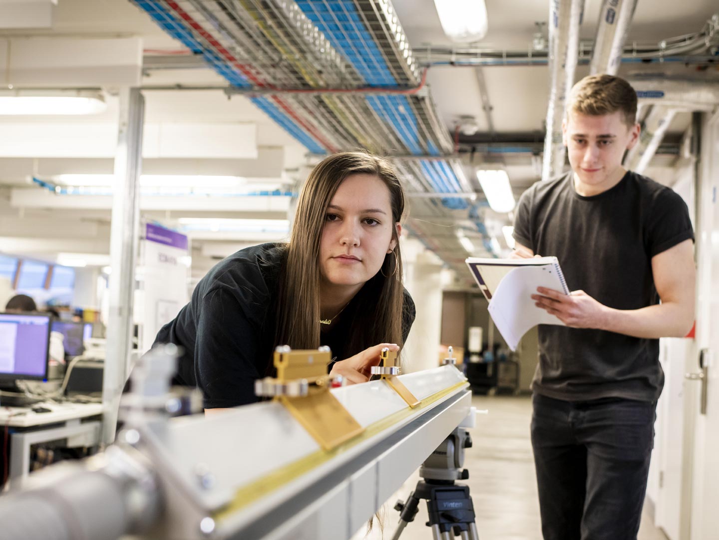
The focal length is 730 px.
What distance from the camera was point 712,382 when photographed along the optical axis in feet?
11.5

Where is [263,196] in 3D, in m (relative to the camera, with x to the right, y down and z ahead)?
(-1.19, -0.91, 9.06)

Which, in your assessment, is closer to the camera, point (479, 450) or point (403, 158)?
point (403, 158)

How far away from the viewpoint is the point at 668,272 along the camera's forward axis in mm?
1651

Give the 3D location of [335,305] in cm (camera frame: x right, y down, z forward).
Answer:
(-5, 7, 152)

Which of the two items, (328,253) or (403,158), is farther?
(403,158)

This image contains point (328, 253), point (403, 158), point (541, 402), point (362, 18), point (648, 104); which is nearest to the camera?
point (328, 253)

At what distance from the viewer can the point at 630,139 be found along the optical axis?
1.77 meters

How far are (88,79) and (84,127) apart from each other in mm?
2249

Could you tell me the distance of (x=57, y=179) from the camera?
25.5ft

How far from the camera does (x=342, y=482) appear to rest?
631 mm

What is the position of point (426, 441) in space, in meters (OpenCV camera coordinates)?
(0.09, 0.24, 1.01)

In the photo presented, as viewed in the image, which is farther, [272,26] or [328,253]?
[272,26]

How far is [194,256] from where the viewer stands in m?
16.1

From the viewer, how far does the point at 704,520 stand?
349 cm

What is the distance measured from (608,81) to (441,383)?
2.93 ft

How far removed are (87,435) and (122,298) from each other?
0.77 meters

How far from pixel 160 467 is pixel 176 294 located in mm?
4351

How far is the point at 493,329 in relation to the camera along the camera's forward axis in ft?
64.0

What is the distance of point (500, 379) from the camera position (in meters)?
17.4

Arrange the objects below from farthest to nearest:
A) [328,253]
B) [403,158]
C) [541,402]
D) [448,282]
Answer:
[448,282], [403,158], [541,402], [328,253]

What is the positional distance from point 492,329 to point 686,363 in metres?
15.2

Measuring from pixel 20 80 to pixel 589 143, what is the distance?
12.3 feet
